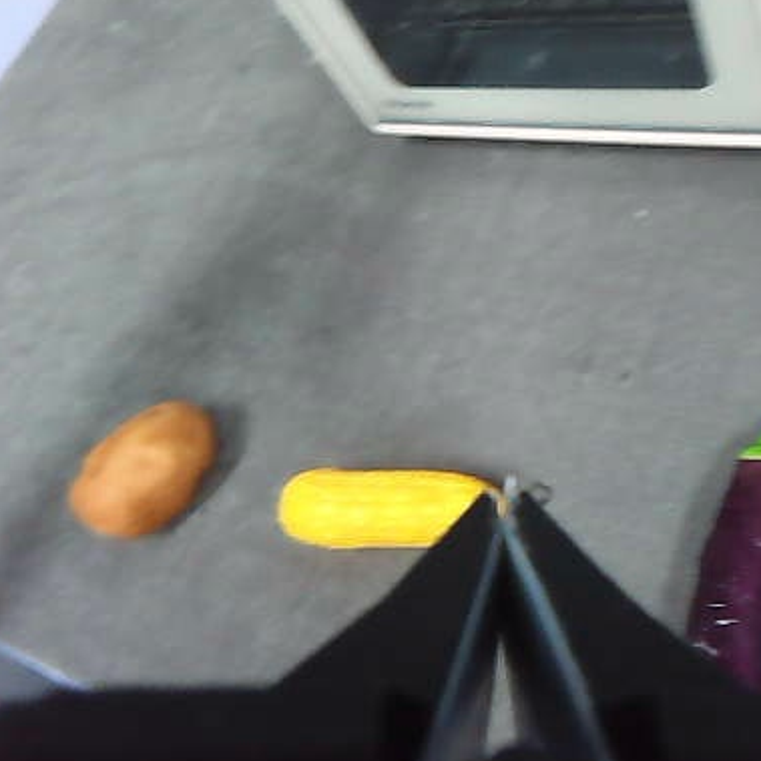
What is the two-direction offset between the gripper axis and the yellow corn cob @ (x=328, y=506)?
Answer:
It's 3.9 inches left and 7.5 inches down in the gripper's frame.
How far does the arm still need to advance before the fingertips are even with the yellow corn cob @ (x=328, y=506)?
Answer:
Looks like 12.7 inches.
